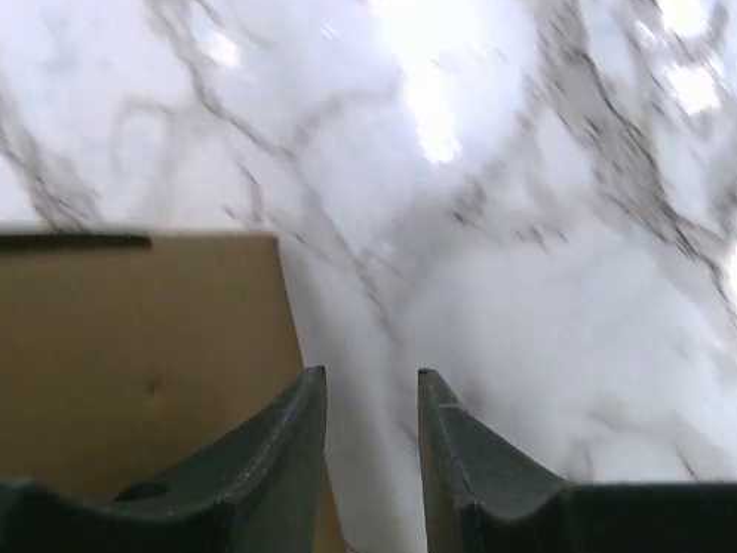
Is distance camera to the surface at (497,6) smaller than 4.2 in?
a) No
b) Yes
a

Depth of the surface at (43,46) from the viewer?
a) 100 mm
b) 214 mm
b

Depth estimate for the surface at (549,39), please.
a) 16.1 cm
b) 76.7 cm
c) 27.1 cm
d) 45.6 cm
a

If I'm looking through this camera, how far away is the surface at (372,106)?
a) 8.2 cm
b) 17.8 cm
b

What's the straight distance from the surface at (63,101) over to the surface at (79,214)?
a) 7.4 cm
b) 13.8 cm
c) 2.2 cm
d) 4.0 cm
d

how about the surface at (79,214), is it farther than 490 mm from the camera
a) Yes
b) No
b

